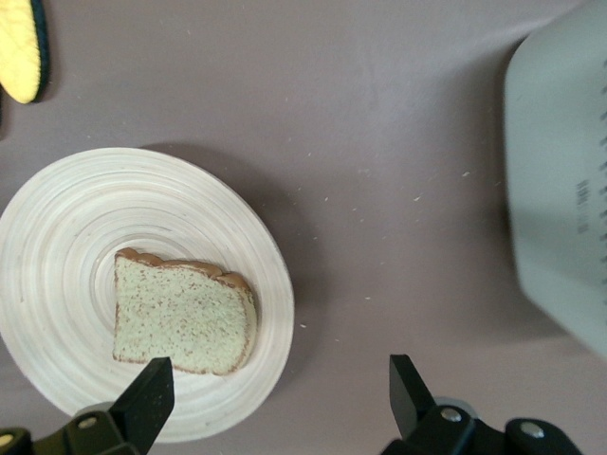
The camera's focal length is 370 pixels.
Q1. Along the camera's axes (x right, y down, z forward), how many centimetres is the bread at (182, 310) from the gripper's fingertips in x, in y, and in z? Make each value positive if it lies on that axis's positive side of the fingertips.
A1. [-10.7, 1.8, 18.5]

